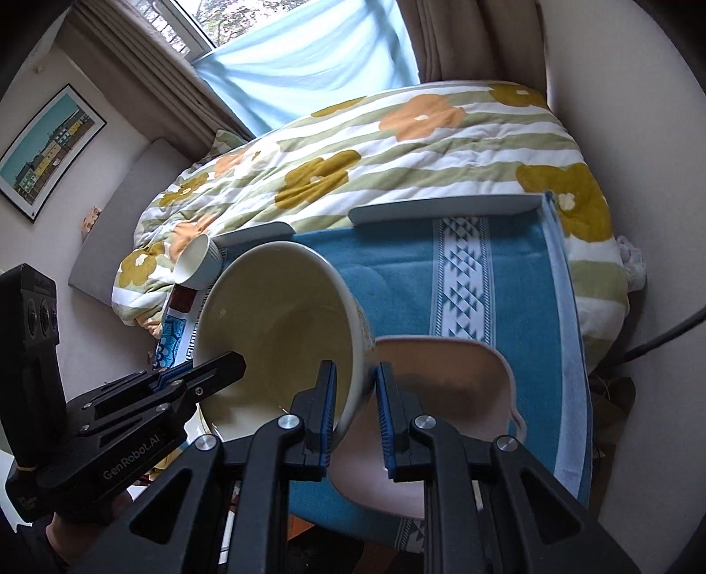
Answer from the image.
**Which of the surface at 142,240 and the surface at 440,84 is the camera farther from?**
surface at 142,240

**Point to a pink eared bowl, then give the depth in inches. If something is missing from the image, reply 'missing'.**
445,388, 9.0 inches

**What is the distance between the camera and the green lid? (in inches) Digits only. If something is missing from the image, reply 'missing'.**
missing

